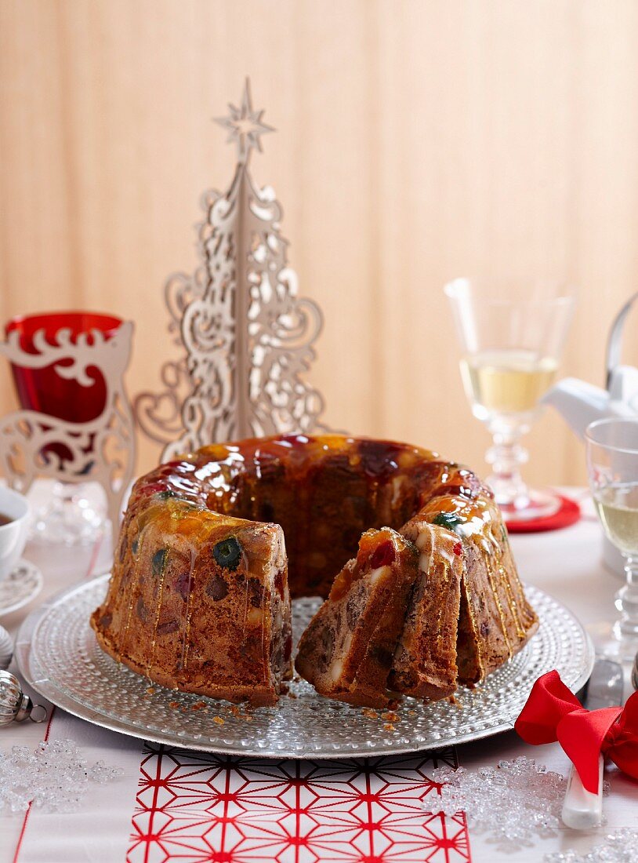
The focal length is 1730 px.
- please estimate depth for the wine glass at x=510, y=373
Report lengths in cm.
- 126.1 cm.
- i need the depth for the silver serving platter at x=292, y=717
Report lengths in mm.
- 898 mm.
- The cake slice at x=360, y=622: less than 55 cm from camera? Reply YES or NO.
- NO.
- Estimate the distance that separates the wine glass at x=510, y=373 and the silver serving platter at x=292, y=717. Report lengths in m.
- 0.438 m.
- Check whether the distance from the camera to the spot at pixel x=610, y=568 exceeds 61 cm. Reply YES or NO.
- YES.
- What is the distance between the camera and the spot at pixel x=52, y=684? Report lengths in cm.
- 92.9 cm.
